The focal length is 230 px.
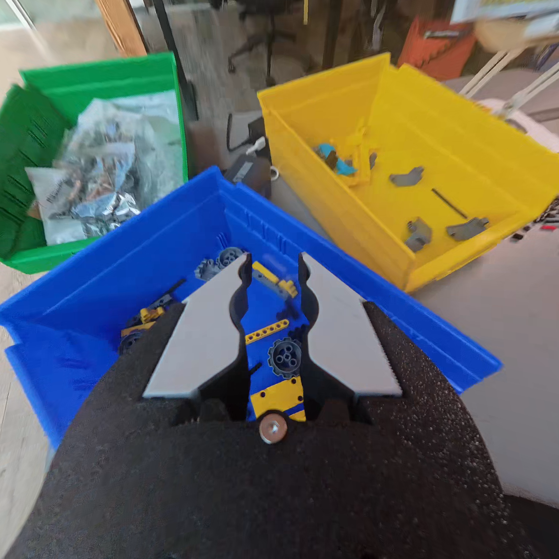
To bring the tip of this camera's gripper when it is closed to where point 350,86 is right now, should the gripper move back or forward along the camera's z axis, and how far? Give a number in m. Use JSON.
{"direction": "forward", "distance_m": 0.189}

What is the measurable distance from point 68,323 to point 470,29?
249.3 centimetres

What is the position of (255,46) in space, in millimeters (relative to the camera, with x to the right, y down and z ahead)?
(-194, -1858, 1872)

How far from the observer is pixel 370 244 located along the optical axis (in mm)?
231

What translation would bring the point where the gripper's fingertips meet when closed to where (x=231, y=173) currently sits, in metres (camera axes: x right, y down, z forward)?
(-0.059, -0.117, 0.138)

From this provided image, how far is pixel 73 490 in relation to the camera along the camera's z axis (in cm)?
4.6

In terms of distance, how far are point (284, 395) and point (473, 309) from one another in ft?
0.78

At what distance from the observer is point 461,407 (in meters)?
0.06

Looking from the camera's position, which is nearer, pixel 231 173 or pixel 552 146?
pixel 231 173

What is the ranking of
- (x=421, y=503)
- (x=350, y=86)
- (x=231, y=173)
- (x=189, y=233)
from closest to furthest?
(x=421, y=503), (x=189, y=233), (x=231, y=173), (x=350, y=86)

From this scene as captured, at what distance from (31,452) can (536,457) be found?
1251mm

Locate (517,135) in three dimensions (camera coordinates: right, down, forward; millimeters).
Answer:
(257, -155, 253)

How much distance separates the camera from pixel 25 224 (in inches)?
10.60

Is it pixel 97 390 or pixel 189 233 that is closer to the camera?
pixel 97 390

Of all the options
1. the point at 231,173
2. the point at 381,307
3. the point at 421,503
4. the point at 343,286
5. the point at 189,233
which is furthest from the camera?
the point at 231,173

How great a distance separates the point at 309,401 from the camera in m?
0.21

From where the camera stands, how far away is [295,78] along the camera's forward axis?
1816 mm

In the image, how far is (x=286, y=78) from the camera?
1.82m

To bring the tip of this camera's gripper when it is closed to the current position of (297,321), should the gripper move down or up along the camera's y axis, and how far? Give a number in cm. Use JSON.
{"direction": "down", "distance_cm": 6.1}

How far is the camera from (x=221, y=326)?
0.273ft

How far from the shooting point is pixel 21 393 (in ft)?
2.78

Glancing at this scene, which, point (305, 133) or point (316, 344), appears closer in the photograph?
point (316, 344)

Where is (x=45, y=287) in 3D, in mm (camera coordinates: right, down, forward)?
(-180, 6, 180)

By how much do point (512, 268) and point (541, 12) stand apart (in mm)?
255

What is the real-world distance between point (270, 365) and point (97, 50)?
322.0 centimetres

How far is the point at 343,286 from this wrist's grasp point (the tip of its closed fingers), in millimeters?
58

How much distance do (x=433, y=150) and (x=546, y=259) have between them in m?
0.20
